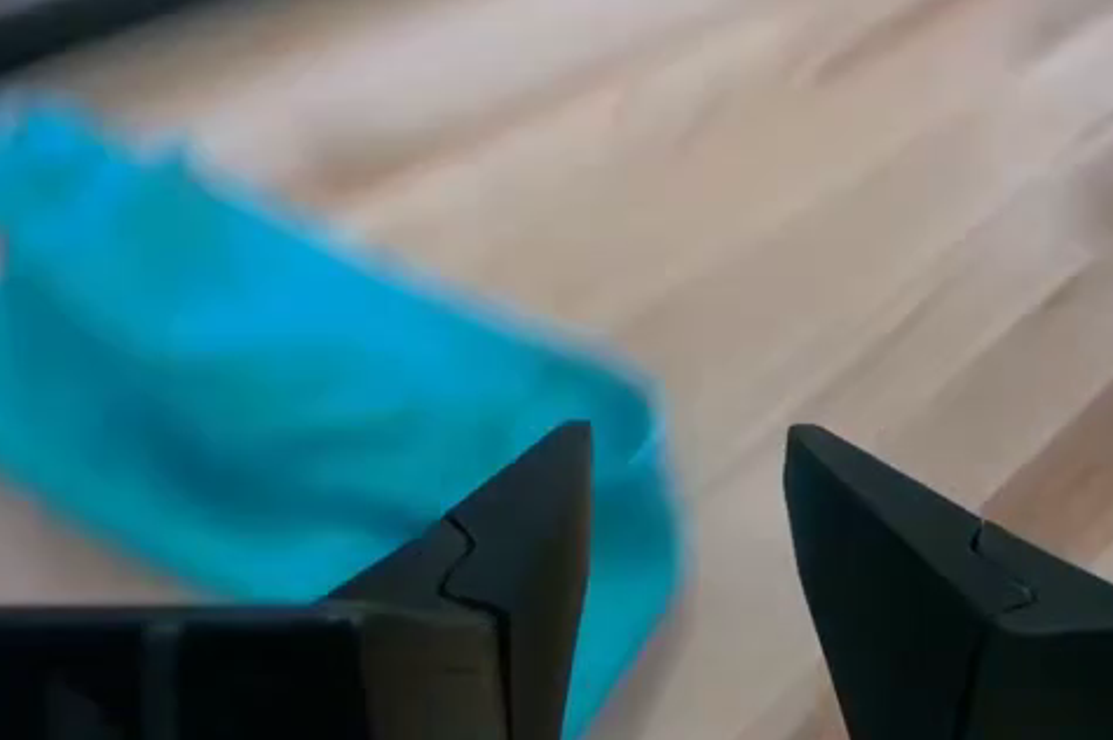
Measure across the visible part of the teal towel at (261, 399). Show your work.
Physical size ≈ 11.0 cm
Edges: (179, 572), (332, 251)
Size in the image = √((332 - 179)² + (572 - 251)²) = 356 px
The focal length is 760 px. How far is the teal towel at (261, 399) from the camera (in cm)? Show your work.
Depth = focal length × physical size / size in the image = 760 × 11.0 / 356 = 23.5 cm
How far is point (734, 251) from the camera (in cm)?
30.5
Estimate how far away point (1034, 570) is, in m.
0.064
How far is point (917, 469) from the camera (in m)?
0.291
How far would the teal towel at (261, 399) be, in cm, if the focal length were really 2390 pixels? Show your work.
Depth = focal length × physical size / size in the image = 2390 × 11.0 / 356 = 73.8 cm
